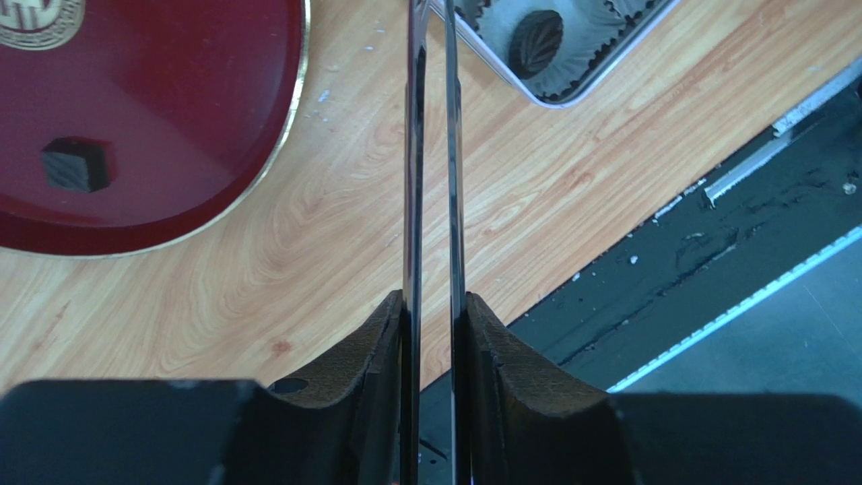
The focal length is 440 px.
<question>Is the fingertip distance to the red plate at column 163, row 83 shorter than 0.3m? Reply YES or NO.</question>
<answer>YES</answer>
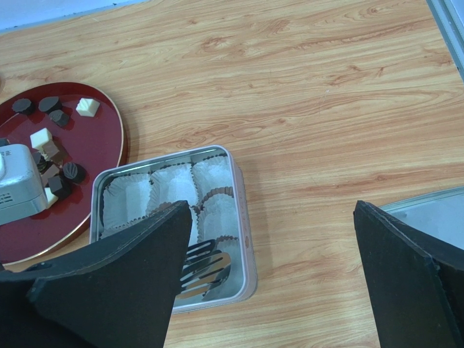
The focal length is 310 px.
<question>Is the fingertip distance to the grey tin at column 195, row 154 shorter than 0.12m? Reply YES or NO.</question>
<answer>NO</answer>
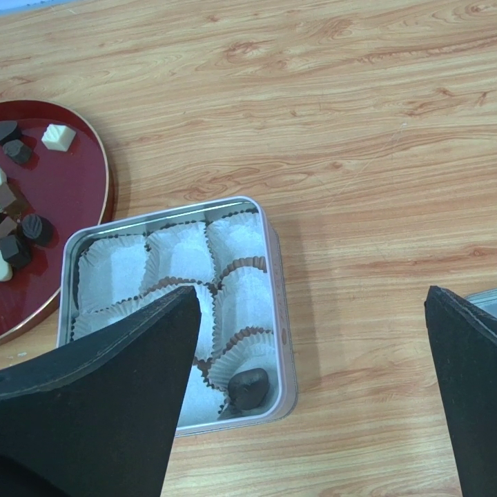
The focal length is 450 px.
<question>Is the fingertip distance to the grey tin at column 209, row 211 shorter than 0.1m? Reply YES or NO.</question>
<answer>NO</answer>
